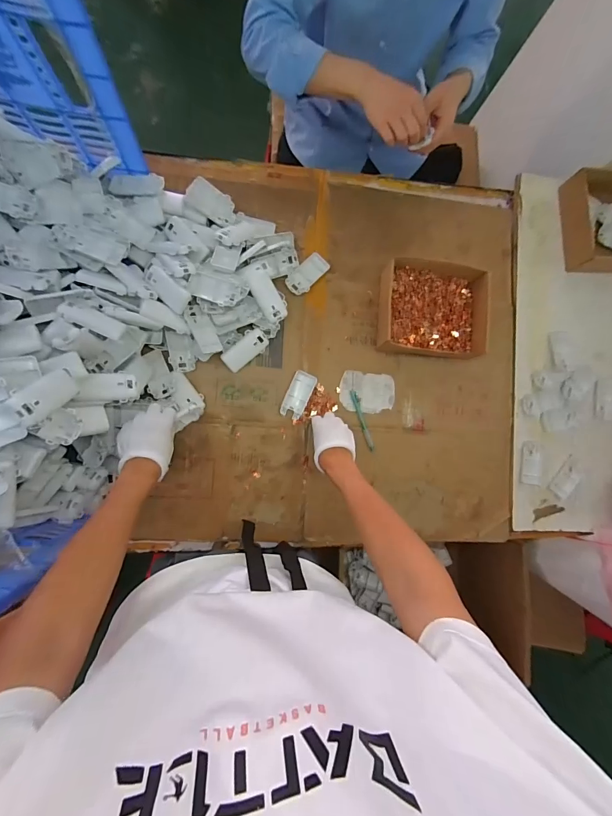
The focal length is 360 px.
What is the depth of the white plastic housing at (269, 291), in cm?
69.6
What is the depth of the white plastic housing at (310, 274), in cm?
74.5
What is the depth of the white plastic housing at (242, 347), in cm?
70.9
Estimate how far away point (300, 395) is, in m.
0.718
